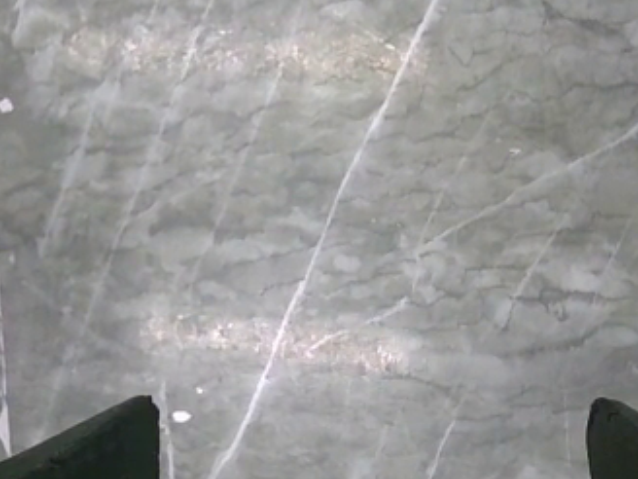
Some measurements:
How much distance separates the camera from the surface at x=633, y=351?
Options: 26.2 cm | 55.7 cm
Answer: 26.2 cm
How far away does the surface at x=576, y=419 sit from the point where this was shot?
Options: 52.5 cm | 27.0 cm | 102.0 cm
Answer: 27.0 cm
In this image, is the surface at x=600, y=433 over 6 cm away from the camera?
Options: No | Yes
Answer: Yes
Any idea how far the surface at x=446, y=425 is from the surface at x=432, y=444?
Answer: 1.0 cm
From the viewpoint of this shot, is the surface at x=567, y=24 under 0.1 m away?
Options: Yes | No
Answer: No
